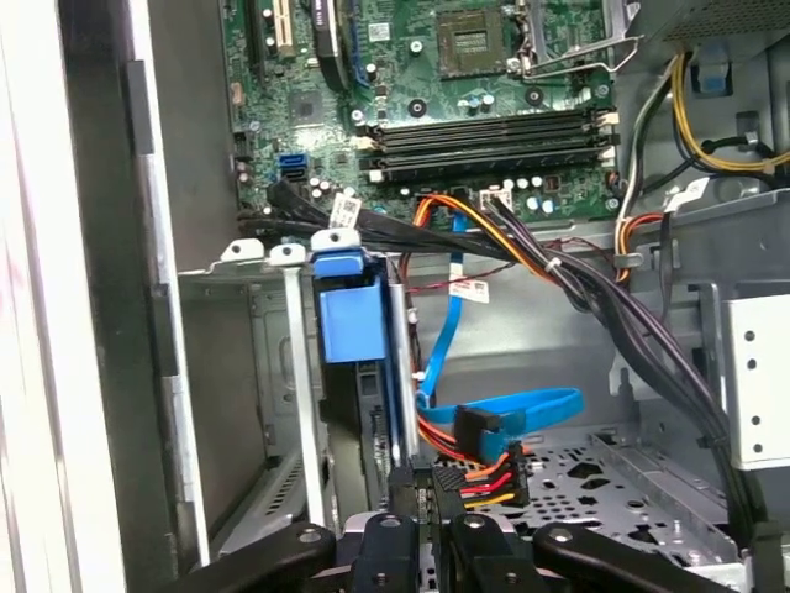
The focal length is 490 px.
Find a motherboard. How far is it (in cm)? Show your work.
Pixel: (383, 101)
Edge pixels: (231, 111), (612, 111)
Size in the image = 612 - 231 = 381 px
Real size ≈ 24.2 cm
Depth = focal length × real size / size in the image = 490 × 24.2 / 381 = 31.1 cm
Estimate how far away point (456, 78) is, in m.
0.313
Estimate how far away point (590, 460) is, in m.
0.302
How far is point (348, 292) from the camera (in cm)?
17.7
